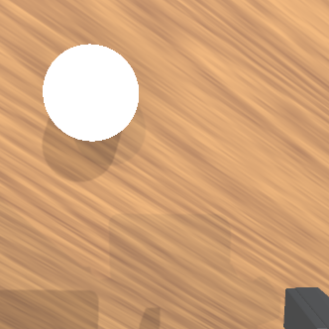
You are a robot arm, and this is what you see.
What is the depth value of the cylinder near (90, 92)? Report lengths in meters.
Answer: Approx. 0.180 meters
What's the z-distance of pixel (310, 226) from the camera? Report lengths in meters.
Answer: Approx. 0.268 meters
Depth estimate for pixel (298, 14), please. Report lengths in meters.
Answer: Approx. 0.243 meters
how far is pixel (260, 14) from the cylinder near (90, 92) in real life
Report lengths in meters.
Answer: Approx. 0.115 meters
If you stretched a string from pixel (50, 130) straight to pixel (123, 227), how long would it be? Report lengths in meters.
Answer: Approx. 0.070 meters
